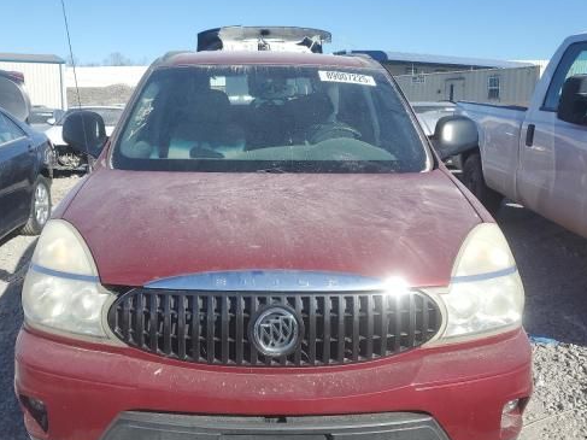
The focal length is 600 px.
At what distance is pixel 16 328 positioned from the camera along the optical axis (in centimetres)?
381

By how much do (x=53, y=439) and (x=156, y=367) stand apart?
18.0 inches

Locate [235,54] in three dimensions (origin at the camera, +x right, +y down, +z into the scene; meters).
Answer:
(-0.36, -1.02, 3.68)

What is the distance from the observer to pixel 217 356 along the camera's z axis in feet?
6.43

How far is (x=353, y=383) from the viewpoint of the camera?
1938 mm

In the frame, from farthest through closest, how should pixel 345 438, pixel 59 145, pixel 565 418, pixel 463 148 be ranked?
pixel 59 145, pixel 463 148, pixel 565 418, pixel 345 438

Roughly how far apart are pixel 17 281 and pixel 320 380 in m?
3.69

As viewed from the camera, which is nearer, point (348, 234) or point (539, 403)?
point (348, 234)

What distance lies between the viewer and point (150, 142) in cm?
305

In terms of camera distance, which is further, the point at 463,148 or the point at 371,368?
the point at 463,148

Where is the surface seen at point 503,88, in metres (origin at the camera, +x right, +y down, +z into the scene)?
(8.95, -5.62, 25.93)

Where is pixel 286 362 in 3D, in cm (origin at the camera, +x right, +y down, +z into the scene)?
(-2, 47, 196)

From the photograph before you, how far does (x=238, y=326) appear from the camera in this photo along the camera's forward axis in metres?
1.92

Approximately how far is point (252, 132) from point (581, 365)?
2316 millimetres

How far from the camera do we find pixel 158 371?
1924 mm

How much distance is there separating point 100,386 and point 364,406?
0.85m

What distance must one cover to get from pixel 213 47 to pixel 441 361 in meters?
6.42

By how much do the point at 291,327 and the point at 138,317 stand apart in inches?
20.0

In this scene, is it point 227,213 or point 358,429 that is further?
point 227,213

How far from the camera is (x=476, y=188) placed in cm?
686

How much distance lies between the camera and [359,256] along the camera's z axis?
204 cm

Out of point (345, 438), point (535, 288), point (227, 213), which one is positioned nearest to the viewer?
point (345, 438)

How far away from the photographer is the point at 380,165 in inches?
114
